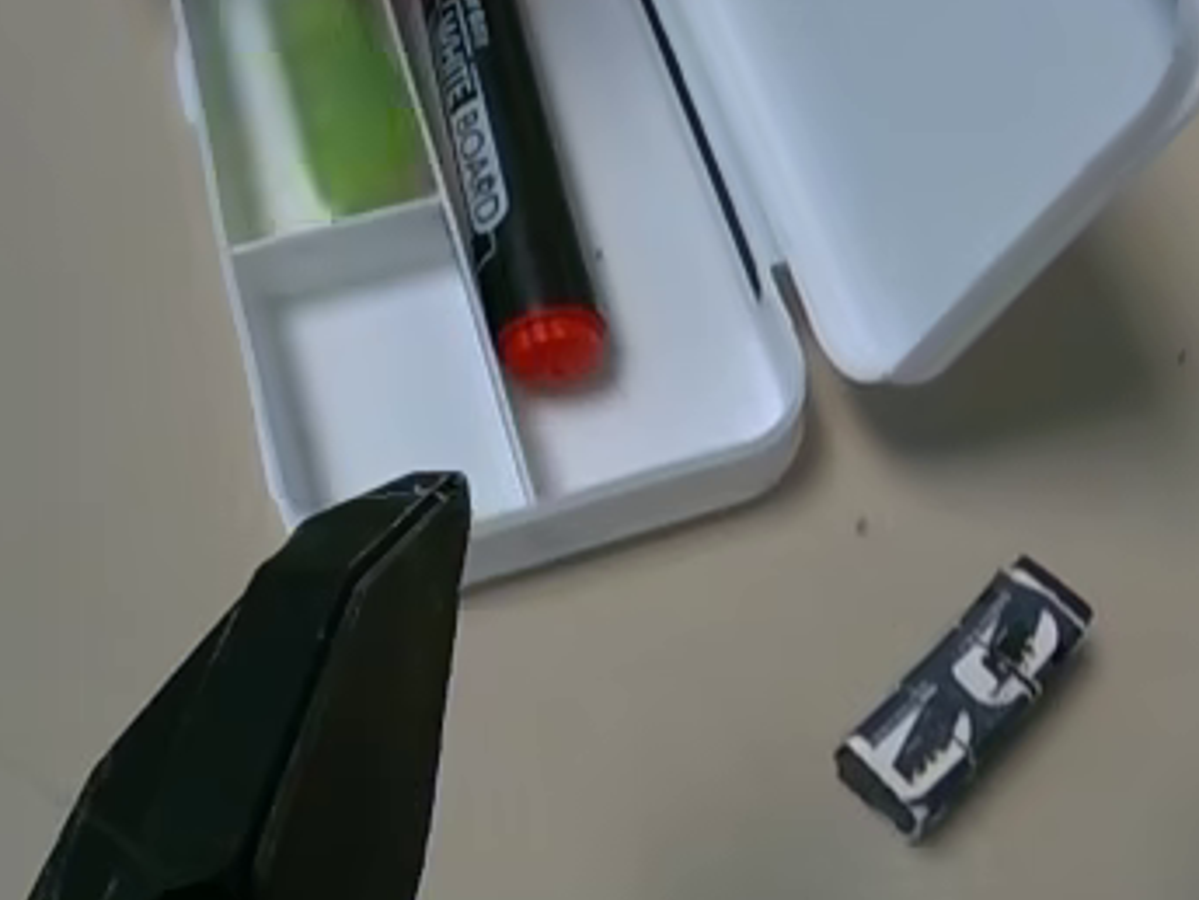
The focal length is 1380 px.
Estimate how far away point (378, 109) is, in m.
0.232
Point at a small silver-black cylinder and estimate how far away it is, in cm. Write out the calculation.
Pixel: (963, 692)
Endpoints: (871, 808), (1058, 583)
Apparent size = √((1058 - 871)² + (808 - 583)²) = 293 px
Actual size ≈ 4.4 cm
Depth = focal length × actual size / apparent size = 1380 × 4.4 / 293 = 20.7 cm
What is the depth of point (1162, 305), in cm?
24.6
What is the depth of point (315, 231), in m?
0.227
